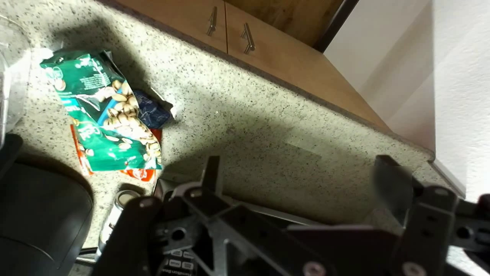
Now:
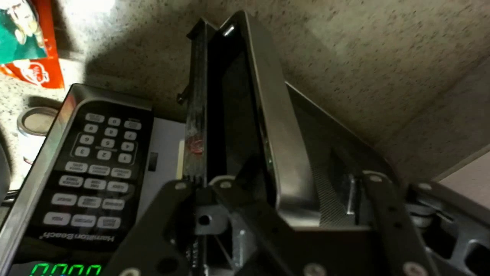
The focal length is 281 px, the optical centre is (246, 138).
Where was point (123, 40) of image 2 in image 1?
[191, 154]
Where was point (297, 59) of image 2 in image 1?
[293, 168]
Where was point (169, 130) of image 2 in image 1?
hidden
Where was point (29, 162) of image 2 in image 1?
[111, 227]
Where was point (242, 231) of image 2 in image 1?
on the gripper
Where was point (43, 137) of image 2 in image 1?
hidden
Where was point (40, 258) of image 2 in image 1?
out of view
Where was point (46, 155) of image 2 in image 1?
hidden
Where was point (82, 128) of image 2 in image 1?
hidden
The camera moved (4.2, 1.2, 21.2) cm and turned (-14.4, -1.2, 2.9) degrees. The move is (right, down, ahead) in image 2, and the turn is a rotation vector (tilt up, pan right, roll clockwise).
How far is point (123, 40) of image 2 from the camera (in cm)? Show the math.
Same point in image 1: (191, 154)
Lens distortion: small
With the camera's turn undone = (191, 154) rotated by (14.4, 1.2, -2.9) degrees = (195, 85)
Shift in x = 195 - 123 = 72 px
Pixels from centre = 195 - 246 = -51 px
Depth = (focal length * move right - pixels from centre * move ahead) / shift = (281 * 4.2 - (-51) * 21.2) / 72 = (1180.2 - (-1081.2)) / 72 = 2261.4 / 72 = 31.4 cm
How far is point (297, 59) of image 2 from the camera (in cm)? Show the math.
Same point in image 1: (293, 168)
Lens distortion: small
With the camera's turn undone = (293, 168) rotated by (14.4, 1.2, -2.9) degrees = (299, 94)
Shift in y = 94 - 59 = 35 px
Pixels from centre = 94 - 138 = -44 px
Depth = (focal length * move down - pixels from centre * move ahead) / shift = (281 * 1.2 - (-44) * 21.2) / 35 = (337.2 - (-932.8)) / 35 = 1270 / 35 = 36.3 cm
